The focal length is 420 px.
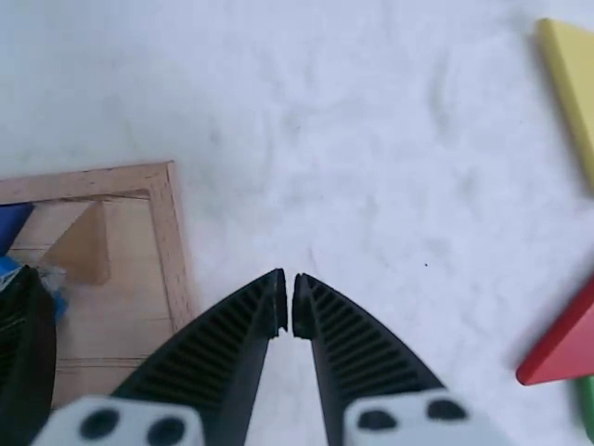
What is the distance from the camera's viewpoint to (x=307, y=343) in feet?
0.58

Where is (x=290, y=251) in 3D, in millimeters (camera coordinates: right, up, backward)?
(0, -14, -167)

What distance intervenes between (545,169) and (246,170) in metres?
0.11

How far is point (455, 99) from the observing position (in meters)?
0.14

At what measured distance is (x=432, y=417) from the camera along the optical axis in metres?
0.08

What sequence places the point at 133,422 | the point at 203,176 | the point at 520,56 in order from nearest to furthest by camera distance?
the point at 133,422 < the point at 520,56 < the point at 203,176

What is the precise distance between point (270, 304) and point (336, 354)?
29 millimetres

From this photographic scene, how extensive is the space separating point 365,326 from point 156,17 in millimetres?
127

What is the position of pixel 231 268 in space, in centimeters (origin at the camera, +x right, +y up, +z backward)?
(-2.5, -2.1, -17.3)

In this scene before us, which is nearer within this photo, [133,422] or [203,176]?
[133,422]

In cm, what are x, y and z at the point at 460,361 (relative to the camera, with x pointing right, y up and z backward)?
(6.8, -5.9, -17.2)

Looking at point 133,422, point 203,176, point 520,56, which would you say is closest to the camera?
point 133,422

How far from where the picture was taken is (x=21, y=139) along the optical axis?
17.0cm

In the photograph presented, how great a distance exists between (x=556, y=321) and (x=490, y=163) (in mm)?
68

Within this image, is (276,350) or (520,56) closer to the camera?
(520,56)

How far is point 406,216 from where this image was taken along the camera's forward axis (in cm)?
15.7

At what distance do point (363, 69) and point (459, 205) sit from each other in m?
0.06

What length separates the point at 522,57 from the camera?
138 millimetres

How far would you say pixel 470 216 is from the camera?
15.4 cm

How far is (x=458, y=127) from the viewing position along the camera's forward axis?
146 millimetres

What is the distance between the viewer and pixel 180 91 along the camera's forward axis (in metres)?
0.16

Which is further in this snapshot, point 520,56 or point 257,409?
point 257,409

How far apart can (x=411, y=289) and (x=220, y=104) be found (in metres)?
0.10
